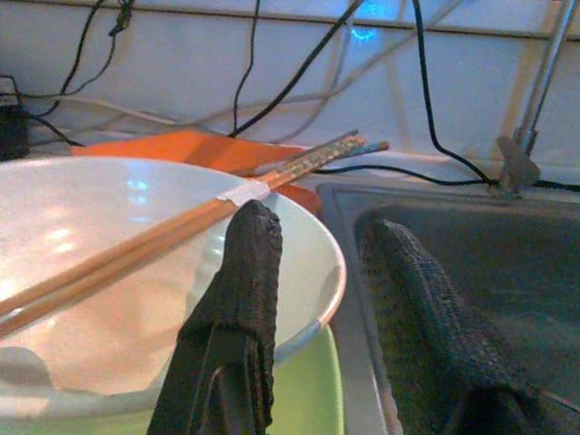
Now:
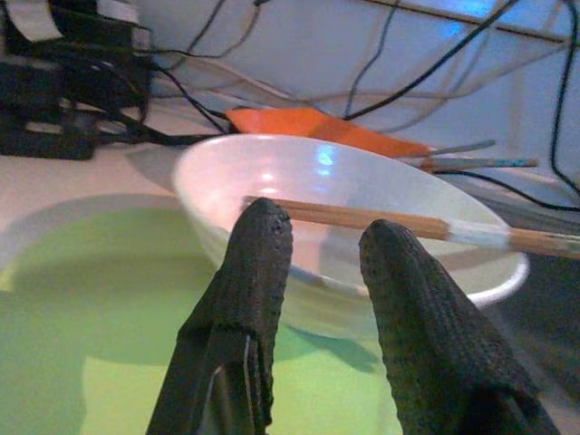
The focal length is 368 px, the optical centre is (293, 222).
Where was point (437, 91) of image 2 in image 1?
[320, 92]
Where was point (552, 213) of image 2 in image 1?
[449, 189]
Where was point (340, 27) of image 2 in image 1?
[208, 46]
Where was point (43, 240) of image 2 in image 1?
out of view
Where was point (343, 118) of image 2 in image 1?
[228, 135]
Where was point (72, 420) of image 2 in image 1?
out of view
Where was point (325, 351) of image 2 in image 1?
hidden
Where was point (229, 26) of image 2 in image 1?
[98, 62]
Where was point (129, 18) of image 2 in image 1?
out of view
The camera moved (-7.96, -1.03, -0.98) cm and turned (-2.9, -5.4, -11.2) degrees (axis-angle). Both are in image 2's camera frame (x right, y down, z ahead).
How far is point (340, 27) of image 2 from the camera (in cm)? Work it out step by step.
Same point in image 1: (208, 46)
Lens distortion: small
With the camera's turn undone = (208, 46) rotated by (2.9, 5.4, 11.2) degrees = (280, 15)
Parallax in x = 280 − 340 = -60 px
Pixels from centre = 280 − 293 = -13 px
Depth = (focal length × move right − pixels from centre × move ahead) / parallax = (368 × (-7.96) − (-13) × (-0.98)) / (-60) = (-2929.28 − 12.74) / (-60) = -2942.02 / (-60) = 49.0 cm
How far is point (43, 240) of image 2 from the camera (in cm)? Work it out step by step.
Same point in image 1: out of view, so can't triangulate
Depth by eye ≈ 21.5 cm
